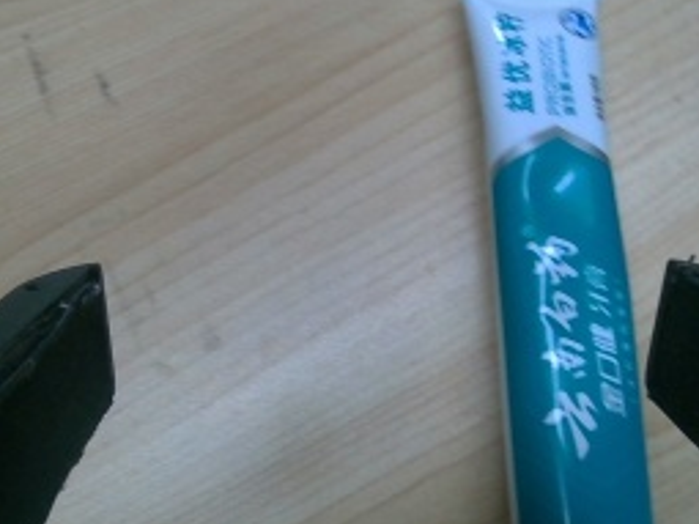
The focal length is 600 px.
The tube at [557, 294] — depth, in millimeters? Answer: 150 mm
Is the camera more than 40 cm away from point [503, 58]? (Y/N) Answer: N
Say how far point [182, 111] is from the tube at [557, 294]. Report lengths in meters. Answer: 0.132 m
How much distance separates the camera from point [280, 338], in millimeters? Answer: 173 mm
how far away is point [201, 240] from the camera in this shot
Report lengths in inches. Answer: 7.2 in
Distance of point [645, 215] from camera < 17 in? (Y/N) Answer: Y
